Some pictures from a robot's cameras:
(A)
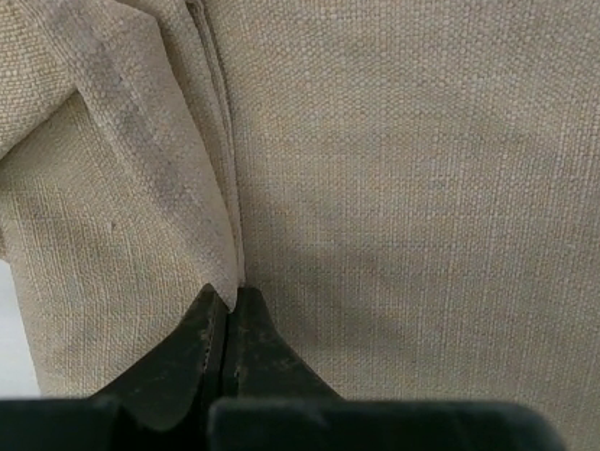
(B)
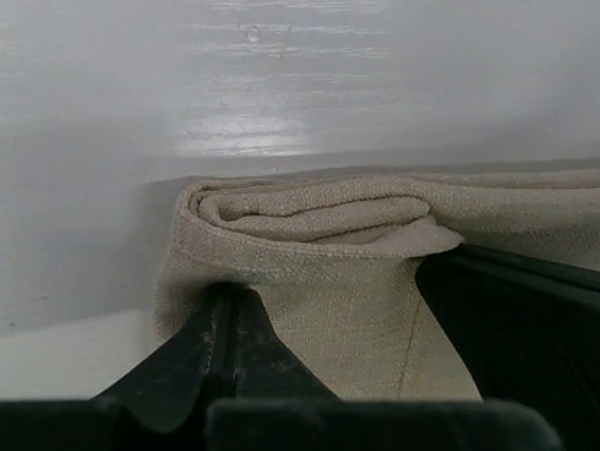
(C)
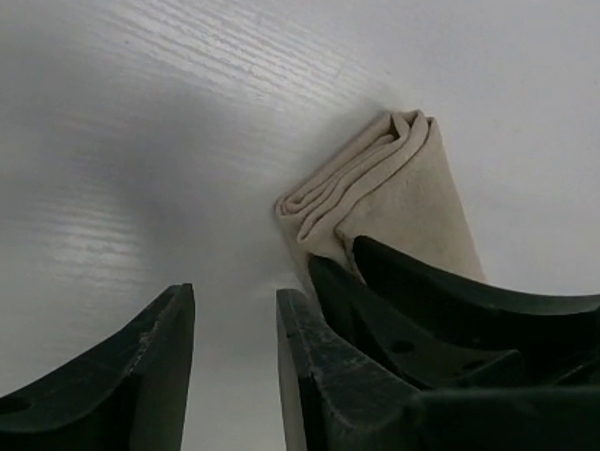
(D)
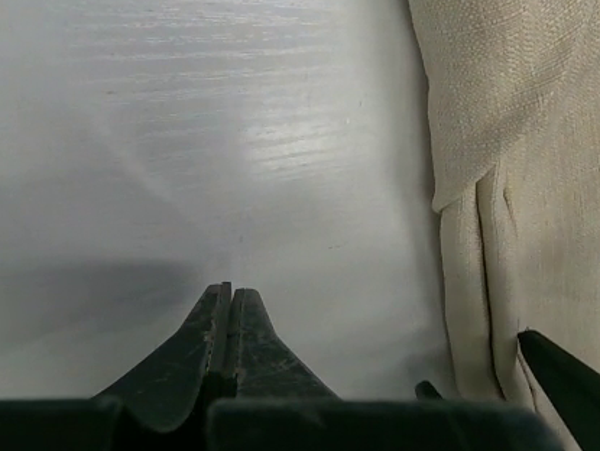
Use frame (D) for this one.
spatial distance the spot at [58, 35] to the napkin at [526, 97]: 13.0 cm
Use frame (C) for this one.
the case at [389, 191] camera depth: 26.0 cm
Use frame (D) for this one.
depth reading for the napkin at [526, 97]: 17.2 cm
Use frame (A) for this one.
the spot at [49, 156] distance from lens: 13.6 cm
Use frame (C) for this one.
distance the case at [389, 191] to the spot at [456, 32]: 8.8 cm
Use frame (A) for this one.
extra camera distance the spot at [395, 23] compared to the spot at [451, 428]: 8.6 cm
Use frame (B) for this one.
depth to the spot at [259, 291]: 14.5 cm
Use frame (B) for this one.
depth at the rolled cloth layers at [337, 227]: 14.4 cm
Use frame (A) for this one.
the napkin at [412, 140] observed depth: 13.2 cm
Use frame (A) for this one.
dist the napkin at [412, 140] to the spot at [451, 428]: 10.5 cm
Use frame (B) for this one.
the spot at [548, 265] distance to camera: 14.6 cm
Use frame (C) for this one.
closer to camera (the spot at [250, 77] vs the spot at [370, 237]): the spot at [250, 77]
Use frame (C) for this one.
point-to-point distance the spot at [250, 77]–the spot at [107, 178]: 7.0 cm
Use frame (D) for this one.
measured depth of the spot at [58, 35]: 11.6 cm
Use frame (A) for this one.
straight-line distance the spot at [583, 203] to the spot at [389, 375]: 6.5 cm
